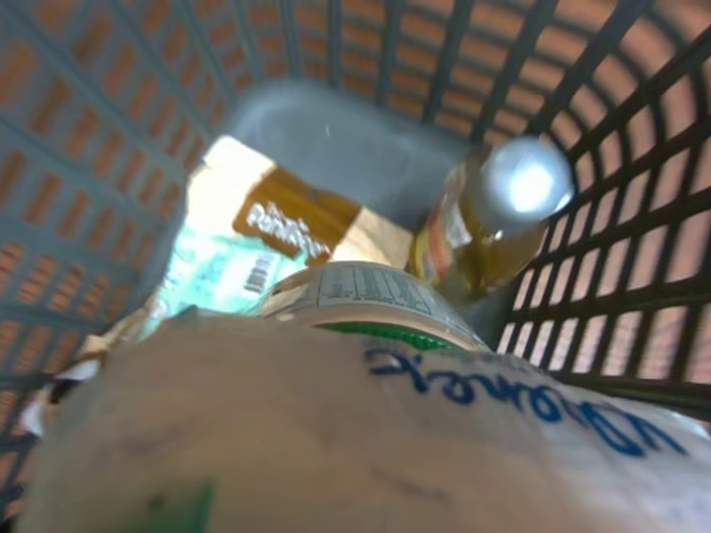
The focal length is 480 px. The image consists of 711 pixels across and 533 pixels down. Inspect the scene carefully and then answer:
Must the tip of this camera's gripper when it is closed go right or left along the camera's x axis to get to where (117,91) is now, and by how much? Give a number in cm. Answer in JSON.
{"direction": "left", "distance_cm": 11.6}

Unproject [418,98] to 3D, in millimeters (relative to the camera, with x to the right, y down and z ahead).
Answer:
(41, -111, 317)

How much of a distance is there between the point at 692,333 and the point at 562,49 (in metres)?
0.154

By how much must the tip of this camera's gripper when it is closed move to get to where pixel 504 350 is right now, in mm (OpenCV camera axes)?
(92, 17, 199)

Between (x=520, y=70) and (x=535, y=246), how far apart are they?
0.112 meters

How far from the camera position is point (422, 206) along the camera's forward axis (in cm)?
34.1

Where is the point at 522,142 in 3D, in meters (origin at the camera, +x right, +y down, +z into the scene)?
(0.059, -0.044, 0.171)

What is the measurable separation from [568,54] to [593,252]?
3.88 inches

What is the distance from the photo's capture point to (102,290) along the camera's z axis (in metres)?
0.286

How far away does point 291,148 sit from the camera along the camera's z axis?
0.348 metres

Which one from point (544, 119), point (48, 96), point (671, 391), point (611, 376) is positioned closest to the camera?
point (671, 391)

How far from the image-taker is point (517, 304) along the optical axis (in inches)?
11.87

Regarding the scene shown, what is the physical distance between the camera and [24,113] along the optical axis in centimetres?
19.4

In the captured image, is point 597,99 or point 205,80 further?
point 205,80

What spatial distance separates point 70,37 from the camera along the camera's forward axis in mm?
199

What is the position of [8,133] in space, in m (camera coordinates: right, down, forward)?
(-0.140, -0.053, 0.191)

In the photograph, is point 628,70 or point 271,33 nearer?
point 628,70

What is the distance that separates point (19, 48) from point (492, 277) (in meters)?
0.217

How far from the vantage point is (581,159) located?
27.2 centimetres

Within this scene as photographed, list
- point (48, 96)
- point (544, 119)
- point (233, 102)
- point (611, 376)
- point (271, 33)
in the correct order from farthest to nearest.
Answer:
point (233, 102)
point (271, 33)
point (544, 119)
point (48, 96)
point (611, 376)

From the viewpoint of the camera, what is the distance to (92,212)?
0.253 metres

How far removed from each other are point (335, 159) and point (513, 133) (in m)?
0.122

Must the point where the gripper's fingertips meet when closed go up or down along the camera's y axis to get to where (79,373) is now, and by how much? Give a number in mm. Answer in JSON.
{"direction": "down", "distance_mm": 31}

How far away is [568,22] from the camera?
222mm

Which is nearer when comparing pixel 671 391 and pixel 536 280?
pixel 671 391

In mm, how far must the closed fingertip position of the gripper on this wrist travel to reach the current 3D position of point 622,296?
151
